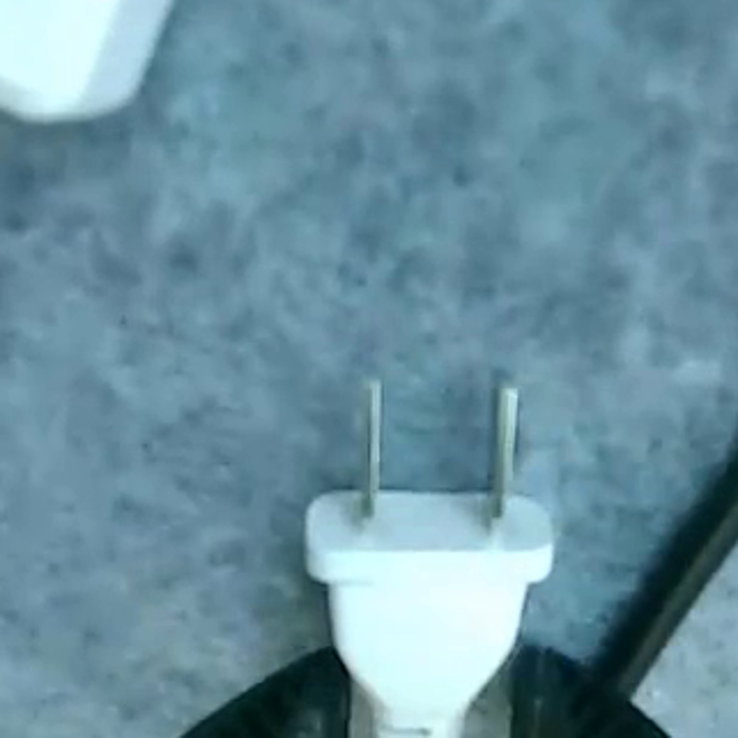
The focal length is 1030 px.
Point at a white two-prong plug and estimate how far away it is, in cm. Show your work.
Position in the image: (428, 603)
Edge pixels: (331, 624), (551, 565)
Size in the image = sqrt((551 - 331)^2 + (624 - 565)^2) = 228 px
Physical size ≈ 2.3 cm
Distance = focal length * physical size / size in the image = 1030 * 2.3 / 228 = 10.4 cm
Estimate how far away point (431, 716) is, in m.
0.110
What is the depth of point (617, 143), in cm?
9.3
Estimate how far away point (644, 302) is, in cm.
10.0
